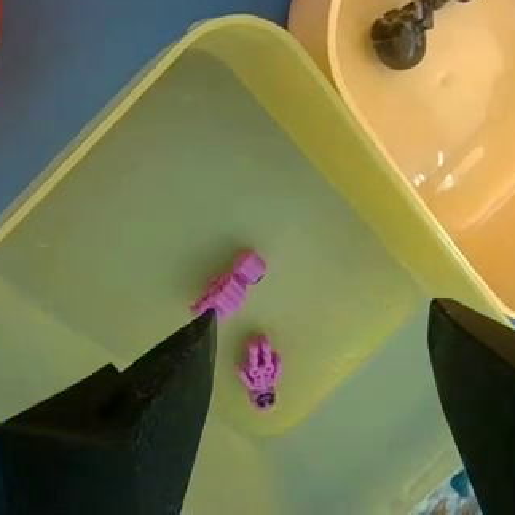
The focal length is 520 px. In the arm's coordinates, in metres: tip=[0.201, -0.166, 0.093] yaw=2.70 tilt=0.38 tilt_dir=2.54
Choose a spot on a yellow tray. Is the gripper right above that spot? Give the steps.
Yellow tray: at (185, 182)
Where the gripper would land: (195, 188)
Gap right in the picture: about -0.004 m
Gap up in the picture: about 0.003 m
Picture right, in the arm's axes = (cos(yaw), sin(yaw)) = (cos(2.70), sin(2.70)) = (-0.904, 0.427)
Picture up, in the arm's axes = (-sin(yaw), cos(yaw)) = (-0.427, -0.904)
Move = gap right * picture right + gap up * picture up = -0.004 * (-0.904, 0.427) + 0.003 * (-0.427, -0.904) = (0.002, -0.004) m
New position = tip + move = (0.201, -0.166) + (0.002, -0.004) = (0.203, -0.170) m
Length of the move = sqrt(0.002^2 + (-0.004)^2) = 0.004 m
Lined up (within 0.02 m)? 0.004 < 0.02, so yes
